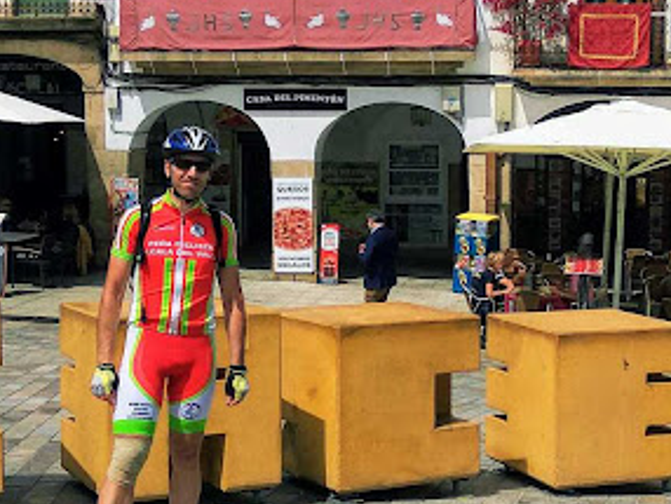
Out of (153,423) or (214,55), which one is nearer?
(153,423)

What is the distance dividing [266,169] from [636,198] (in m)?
7.67

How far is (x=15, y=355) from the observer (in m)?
13.0

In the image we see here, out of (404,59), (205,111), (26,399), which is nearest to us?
(26,399)

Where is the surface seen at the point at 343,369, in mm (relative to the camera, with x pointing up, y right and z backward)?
(-653, 47, -7381)

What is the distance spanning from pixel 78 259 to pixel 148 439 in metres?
16.4

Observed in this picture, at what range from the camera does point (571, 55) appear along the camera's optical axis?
21886 millimetres

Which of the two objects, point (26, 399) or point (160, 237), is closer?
point (160, 237)

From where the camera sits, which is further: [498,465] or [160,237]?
[498,465]

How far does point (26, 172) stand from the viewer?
2630cm

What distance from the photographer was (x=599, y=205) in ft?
77.4

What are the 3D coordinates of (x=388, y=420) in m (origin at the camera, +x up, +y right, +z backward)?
(-0.96, 0.30, -7.53)

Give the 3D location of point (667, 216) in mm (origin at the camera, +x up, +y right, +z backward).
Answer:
(621, 5854, -23169)

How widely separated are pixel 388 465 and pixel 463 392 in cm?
414

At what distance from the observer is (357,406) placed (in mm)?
7442

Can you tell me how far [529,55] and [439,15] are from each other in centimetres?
162

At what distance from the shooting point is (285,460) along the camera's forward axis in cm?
800

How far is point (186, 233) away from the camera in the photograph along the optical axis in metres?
5.84

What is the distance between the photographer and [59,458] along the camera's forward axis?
847 centimetres

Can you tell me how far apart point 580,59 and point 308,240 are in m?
5.47

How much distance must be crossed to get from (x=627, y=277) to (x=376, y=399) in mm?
11528

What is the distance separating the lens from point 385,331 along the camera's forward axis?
748 cm

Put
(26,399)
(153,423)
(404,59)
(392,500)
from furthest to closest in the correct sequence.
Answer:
(404,59), (26,399), (392,500), (153,423)
